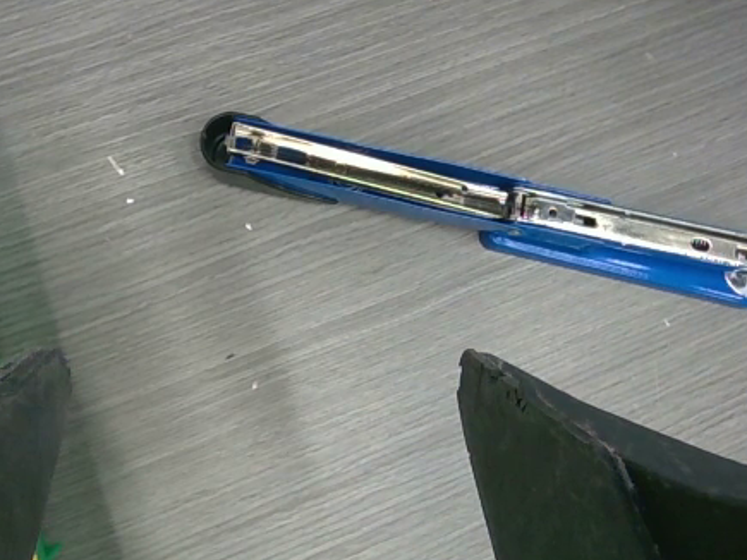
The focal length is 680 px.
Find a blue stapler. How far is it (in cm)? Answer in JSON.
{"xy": [570, 229], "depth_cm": 29.9}
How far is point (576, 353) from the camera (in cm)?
32.1
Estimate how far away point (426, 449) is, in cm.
30.9
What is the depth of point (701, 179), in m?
0.336
